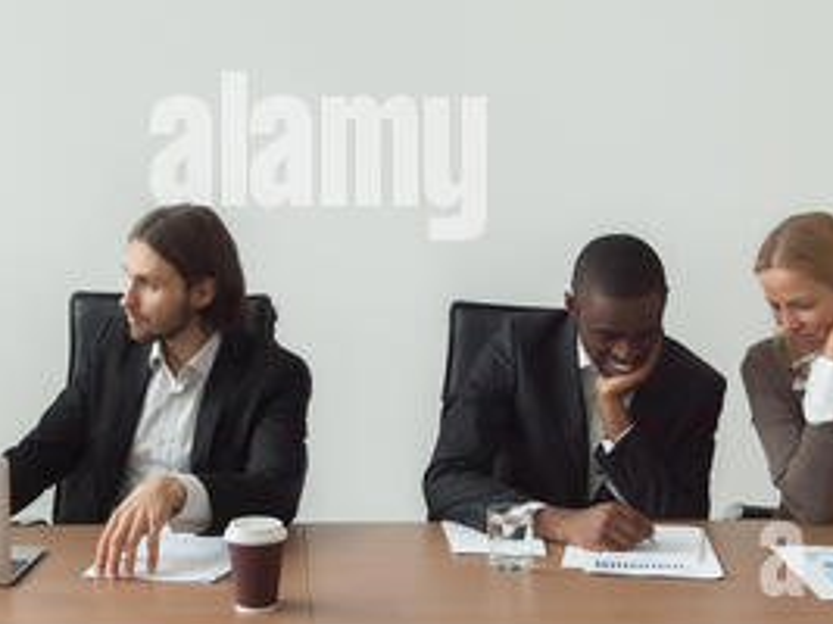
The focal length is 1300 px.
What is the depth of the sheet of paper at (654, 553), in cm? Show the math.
Edges: (563, 549), (717, 555)
True size ≈ 21.2 cm
Apparent size = √((717 − 563)² + (555 − 549)²) = 154 px
Depth = focal length × true size ÷ apparent size = 1300 × 21.2 ÷ 154 = 179.0 cm
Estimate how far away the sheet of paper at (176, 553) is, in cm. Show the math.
Edges: (135, 559), (230, 562)
True size ≈ 13.0 cm
Apparent size = √((230 − 135)² + (562 − 559)²) = 95 px
Depth = focal length × true size ÷ apparent size = 1300 × 13.0 ÷ 95 = 177.9 cm
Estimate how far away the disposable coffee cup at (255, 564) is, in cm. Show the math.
Edges: (255, 515), (255, 612)
True size ≈ 11.7 cm
Apparent size = 612 − 515 = 97 px
Depth = focal length × true size ÷ apparent size = 1300 × 11.7 ÷ 97 = 156.8 cm
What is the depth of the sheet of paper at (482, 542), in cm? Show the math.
Edges: (442, 533), (546, 553)
True size ≈ 15.4 cm
Apparent size = √((546 − 442)² + (553 − 533)²) = 106 px
Depth = focal length × true size ÷ apparent size = 1300 × 15.4 ÷ 106 = 188.9 cm
